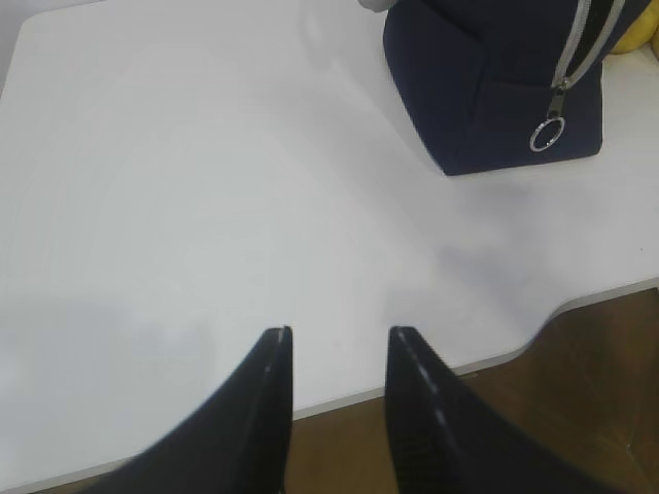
Which is at a greater distance from the camera, the lunch bag at (x=484, y=93) or the point at (x=352, y=114)? point at (x=352, y=114)
Which is at a greater distance from the camera, the point at (x=347, y=165) or the point at (x=315, y=62)? point at (x=315, y=62)
Which is at a greater distance from the camera, the point at (x=288, y=19) or the point at (x=647, y=125)? point at (x=288, y=19)
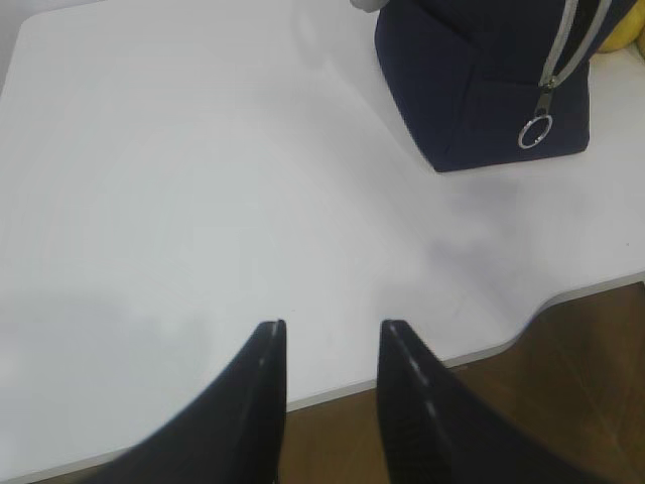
Which is at a greater distance from the camera, the bag at (x=474, y=82) or the point at (x=206, y=86)? point at (x=206, y=86)
Which is at a greater distance from the camera, the point at (x=20, y=141) or the point at (x=19, y=400)? point at (x=20, y=141)
Which is at a greater distance from the camera, the point at (x=394, y=254) or the point at (x=140, y=97)? point at (x=140, y=97)
